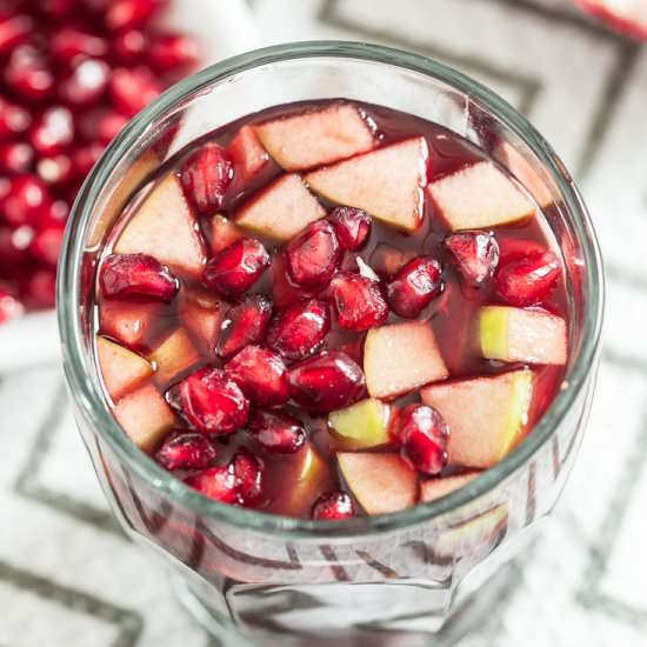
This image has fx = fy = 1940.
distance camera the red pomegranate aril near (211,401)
27.7 centimetres
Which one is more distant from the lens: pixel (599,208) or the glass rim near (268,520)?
pixel (599,208)
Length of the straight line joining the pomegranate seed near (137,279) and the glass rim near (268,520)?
4.8 centimetres
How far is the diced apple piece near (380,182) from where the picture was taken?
29.9 centimetres
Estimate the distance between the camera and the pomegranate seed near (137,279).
29.0 centimetres
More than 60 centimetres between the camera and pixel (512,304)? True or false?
false
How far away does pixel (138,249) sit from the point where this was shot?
29.8 centimetres
